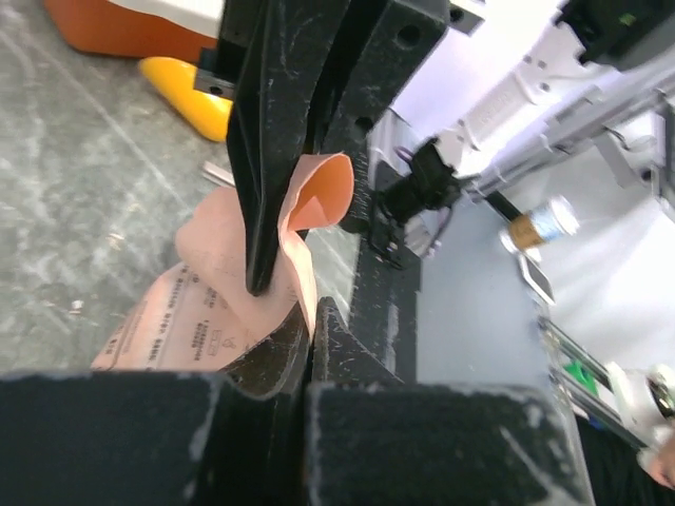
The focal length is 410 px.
What's the depth of the spot at (474, 59) in this frame? In cm, please. Roughly is fine.
74cm

What's the depth of the spot at (566, 81) in this frame? In cm, please. Roughly is fine.
40cm

What's the depth of the spot at (244, 417) in this frame? In cm, please. Roughly is fine.
4cm

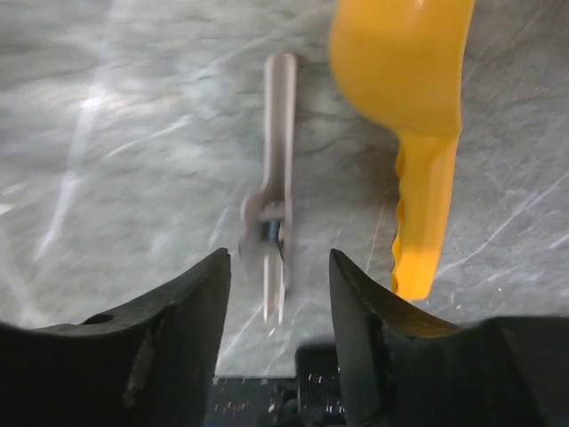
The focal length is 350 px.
What's the depth of the spot at (324, 297) in this frame? In cm, please. Roughly is fine.
23cm

What's the depth of the spot at (204, 79) in this frame? In cm, please. Roughly is fine.
15cm

What's the depth of the spot at (173, 409) in this frame? In cm, please. Roughly is fine.
8cm

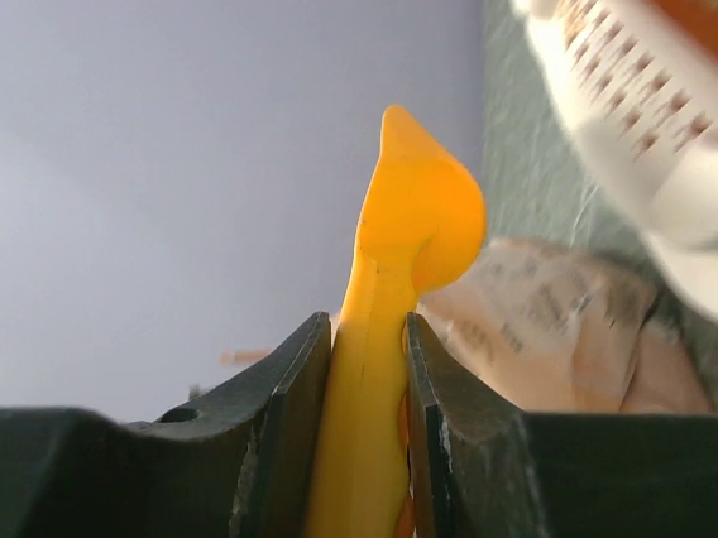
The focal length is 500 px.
What's the depth of the spot at (628, 63) in this frame? In cm, please. Roughly is fine.
20cm

What's the depth of the spot at (239, 32) in this frame? In cm, please. Roughly is fine.
86cm

What's the depth of the spot at (66, 65) in this frame? In cm, please. Roughly is fine.
85cm

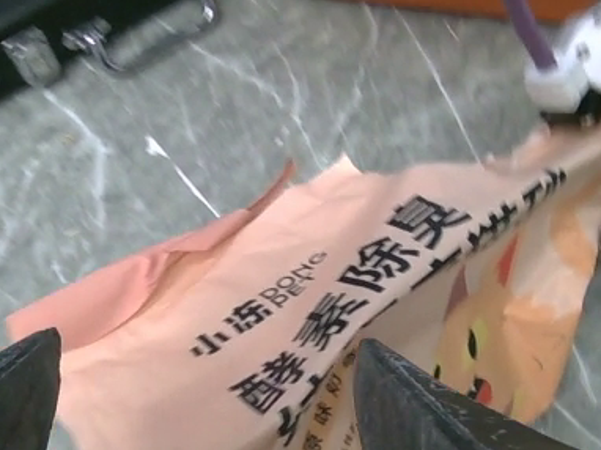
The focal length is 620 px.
What's the depth of the spot at (66, 63) in this frame? In cm, please. Roughly is fine.
47cm

What's the depth of the spot at (472, 332) in this frame? In cm, please. Roughly is fine.
27cm

What's the depth of the spot at (537, 334) in this frame? In cm, please. Roughly is fine.
29cm

